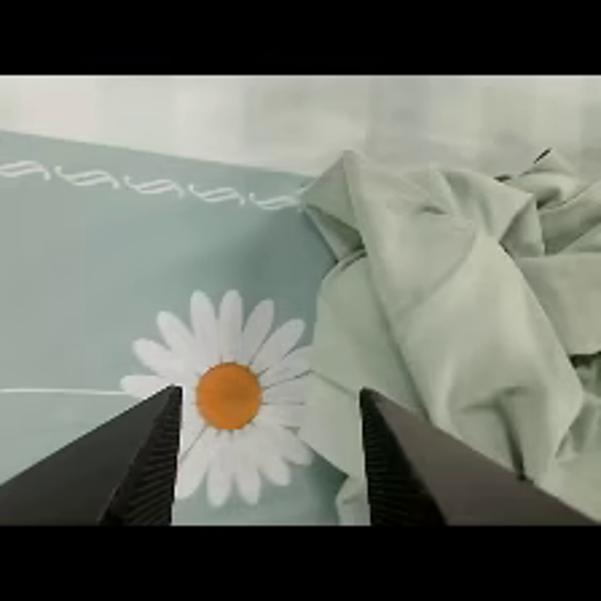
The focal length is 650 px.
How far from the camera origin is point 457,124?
407mm

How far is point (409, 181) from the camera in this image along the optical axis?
385 mm

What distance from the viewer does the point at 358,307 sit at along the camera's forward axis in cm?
38.4

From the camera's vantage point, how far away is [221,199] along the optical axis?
360 millimetres

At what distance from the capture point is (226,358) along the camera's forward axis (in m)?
0.36

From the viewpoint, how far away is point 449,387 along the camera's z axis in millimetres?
331

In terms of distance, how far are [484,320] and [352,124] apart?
0.14 meters

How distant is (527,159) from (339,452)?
22.7cm

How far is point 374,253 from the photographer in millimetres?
349

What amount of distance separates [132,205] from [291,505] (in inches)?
7.50

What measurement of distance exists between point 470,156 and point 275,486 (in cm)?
23.8

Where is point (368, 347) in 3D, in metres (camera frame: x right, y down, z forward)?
(0.053, 0.022, 0.384)

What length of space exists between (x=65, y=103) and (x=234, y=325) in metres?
0.15

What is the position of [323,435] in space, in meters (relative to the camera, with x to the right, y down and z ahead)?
(0.025, 0.073, 0.376)

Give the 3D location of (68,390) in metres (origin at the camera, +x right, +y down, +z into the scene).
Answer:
(-0.110, 0.041, 0.334)

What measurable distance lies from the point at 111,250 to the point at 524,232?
0.828ft

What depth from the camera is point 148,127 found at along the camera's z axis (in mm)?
348

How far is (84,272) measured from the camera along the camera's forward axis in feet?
1.11
